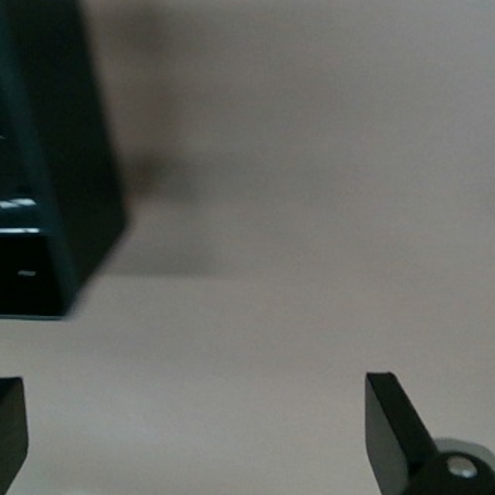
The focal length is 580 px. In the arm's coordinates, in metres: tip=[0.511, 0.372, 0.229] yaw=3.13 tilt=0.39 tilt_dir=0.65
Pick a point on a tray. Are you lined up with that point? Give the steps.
Tray: pixel (75, 114)
Spot straight below the gripper: (323, 148)
Offset right in the picture ≈ -0.145 m
Offset up in the picture ≈ 0.027 m
Picture right, in the arm's axes = (cos(yaw), sin(yaw)) = (cos(3.13), sin(3.13)) = (-1.000, 0.012)
Picture up, in the arm's axes = (-sin(yaw), cos(yaw)) = (-0.012, -1.000)
Move = offset right × picture right + offset up × picture up = -0.145 × (-1.000, 0.012) + 0.027 × (-0.012, -1.000) = (0.145, -0.029) m
New position = tip + move = (0.511, 0.372) + (0.145, -0.029) = (0.656, 0.343) m
Distance to move = √(0.145² + (-0.029)²) = 0.148 m
Lined up (within 0.02 m)? 0.148 ≥ 0.02, so no
